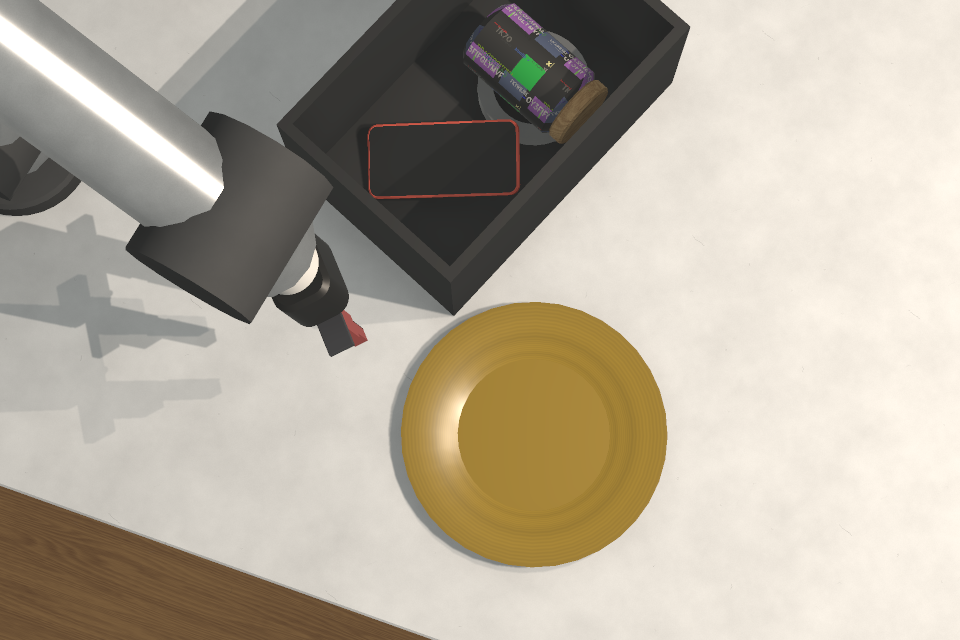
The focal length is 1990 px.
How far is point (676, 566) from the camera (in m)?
1.781
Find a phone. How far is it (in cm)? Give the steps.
Pixel: (444, 159)
Opposite edges: (368, 161), (519, 156)
Size in pixels = √((519 − 368)² + (161 − 156)²) = 151 px
True size ≈ 14.1 cm
Depth = focal length × true size ÷ size in pixels = 1990 × 14.1 ÷ 151 = 185.8 cm
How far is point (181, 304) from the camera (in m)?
1.821
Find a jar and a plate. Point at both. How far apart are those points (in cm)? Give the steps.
Jar: pixel (533, 72), depth ≈ 175.4 cm
Plate: pixel (534, 434), depth ≈ 179.7 cm
Gap in the image plane ≈ 32.2 cm
Depth gap = 179.7 − 175.4 = 4.3 cm
Straight-line distance = √(gap in the image plane² + depth gap²) = √(32.2² + 4.3²) = 32.5 cm
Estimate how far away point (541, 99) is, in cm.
175.5
